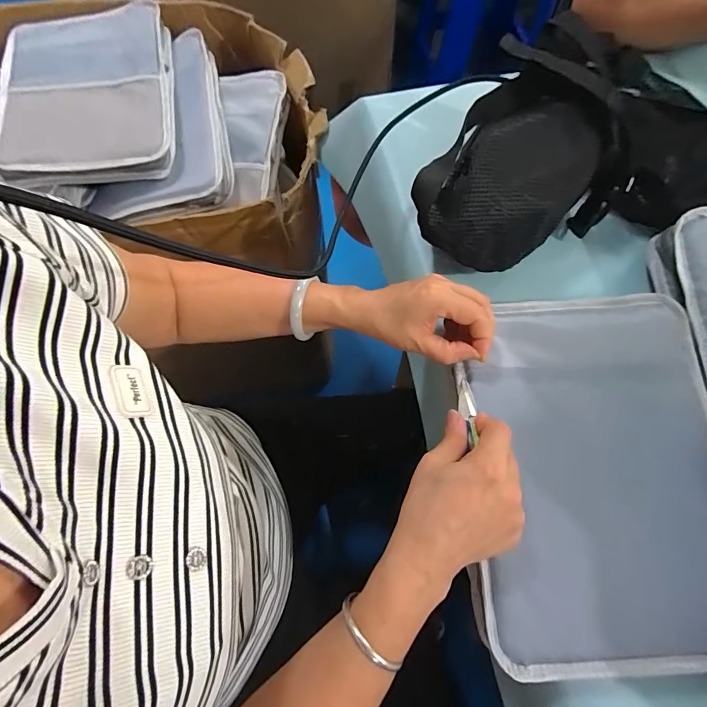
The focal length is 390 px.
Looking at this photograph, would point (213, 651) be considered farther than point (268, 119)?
No

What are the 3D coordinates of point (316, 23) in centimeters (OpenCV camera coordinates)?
(-10.2, -98.1, 124.9)

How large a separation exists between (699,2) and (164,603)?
2.644ft

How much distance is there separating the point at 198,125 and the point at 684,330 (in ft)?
2.268

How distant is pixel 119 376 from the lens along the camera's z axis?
22.7 cm

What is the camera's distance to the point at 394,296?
1.130ft

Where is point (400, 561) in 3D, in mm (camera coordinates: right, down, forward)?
(32, 138, 247)

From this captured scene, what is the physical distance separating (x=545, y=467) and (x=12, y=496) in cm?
34.8

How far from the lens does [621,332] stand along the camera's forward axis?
14.44 inches

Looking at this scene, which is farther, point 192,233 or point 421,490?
point 192,233

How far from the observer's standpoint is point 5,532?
161 millimetres

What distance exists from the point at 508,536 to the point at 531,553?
0.070 meters

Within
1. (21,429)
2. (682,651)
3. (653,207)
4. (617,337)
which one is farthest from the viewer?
(653,207)

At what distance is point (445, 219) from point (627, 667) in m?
0.385

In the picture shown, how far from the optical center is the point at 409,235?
53.6cm

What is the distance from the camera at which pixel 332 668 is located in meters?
0.241

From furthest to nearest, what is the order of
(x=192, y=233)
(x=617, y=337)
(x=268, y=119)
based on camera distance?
(x=268, y=119) > (x=192, y=233) > (x=617, y=337)

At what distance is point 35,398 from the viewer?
18.7 centimetres

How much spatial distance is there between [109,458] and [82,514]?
0.029 meters

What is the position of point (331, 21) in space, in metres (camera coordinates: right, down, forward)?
(-0.058, -0.991, 1.253)

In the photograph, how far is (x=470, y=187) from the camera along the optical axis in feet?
1.187

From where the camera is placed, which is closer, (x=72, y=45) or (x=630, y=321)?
(x=630, y=321)

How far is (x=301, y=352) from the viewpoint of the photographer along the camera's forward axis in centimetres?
97.1
